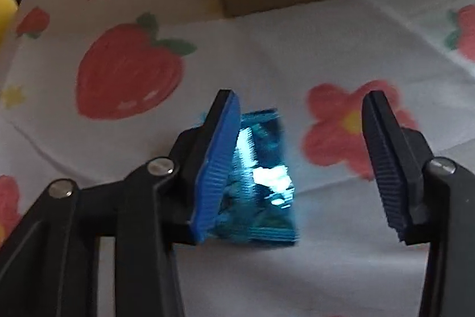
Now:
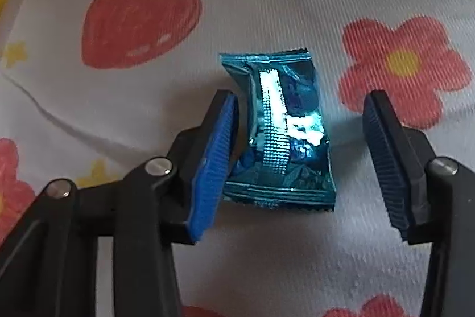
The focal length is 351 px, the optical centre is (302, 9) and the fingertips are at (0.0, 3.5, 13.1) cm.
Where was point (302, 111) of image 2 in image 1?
[270, 164]
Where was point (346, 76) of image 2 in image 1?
[308, 134]
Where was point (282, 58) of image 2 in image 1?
[253, 117]
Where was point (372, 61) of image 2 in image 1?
[331, 120]
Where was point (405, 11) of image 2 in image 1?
[364, 75]
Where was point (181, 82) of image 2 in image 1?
[165, 135]
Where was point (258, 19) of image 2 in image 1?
[233, 81]
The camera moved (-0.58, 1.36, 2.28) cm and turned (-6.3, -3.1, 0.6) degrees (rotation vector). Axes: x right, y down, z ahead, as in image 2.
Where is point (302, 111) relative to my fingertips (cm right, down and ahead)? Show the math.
In image 1: (270, 164)
Lens distortion: too large to triangulate
Depth by eye ≈ 11.7 cm
Right of the camera = (x − centre x) × depth ÷ focal length = (302 − 302) × 11.7 ÷ 351 = 0.0 cm
Down from the camera = (y − centre y) × depth ÷ focal length = (111 − 9) × 11.7 ÷ 351 = 3.4 cm
From the fingertips = (right, down, depth) − fingertips = (0.0, 3.4, 11.7) − (0.0, 3.5, 13.1) = (0.0, -0.1, -1.4) cm
If I closed now, would that point be between the fingertips? yes
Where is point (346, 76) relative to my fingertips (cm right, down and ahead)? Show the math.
In image 1: (308, 134)
Lens distortion: small
Without the rotation = (308, 134) rotated by (6.3, 3.1, -0.6) degrees = (328, 92)
Shift in x = 328 − 346 = -18 px
Pixels from centre = 328 − 302 = 26 px
Depth = (focal length × move right − pixels from centre × move ahead) ÷ shift = (351 × (-0.58) − 26 × 2.28) ÷ (-18) = (-203.58 − 59.28) ÷ (-18) = -262.86 ÷ (-18) = 14.6 cm
Right of the camera = (x − centre x) × depth ÷ focal length = (346 − 302) × 14.6 ÷ 351 = 1.8 cm
Down from the camera = (y − centre y) × depth ÷ focal length = (76 − 9) × 14.6 ÷ 351 = 2.8 cm
From the fingertips = (right, down, depth) − fingertips = (1.8, 2.8, 14.6) − (0.0, 3.5, 13.1) = (1.8, -0.7, 1.5) cm
If I closed now, would that point be between the fingertips? no
